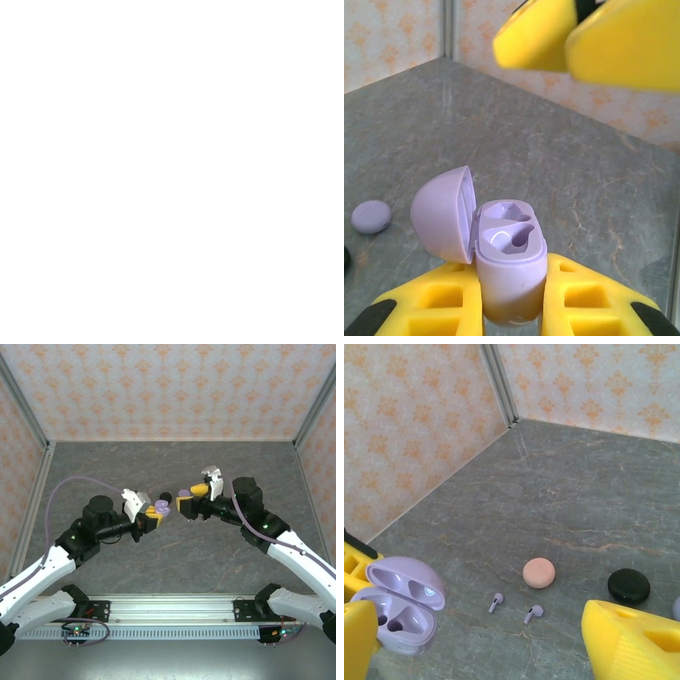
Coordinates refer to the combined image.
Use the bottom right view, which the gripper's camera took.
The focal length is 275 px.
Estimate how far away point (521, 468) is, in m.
0.654
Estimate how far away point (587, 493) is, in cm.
51.5
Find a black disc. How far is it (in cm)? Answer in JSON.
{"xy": [628, 586], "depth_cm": 35.0}
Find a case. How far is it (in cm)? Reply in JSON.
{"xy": [402, 613], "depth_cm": 14.1}
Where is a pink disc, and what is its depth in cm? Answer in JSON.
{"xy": [539, 572], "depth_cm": 41.2}
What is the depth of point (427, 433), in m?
0.761
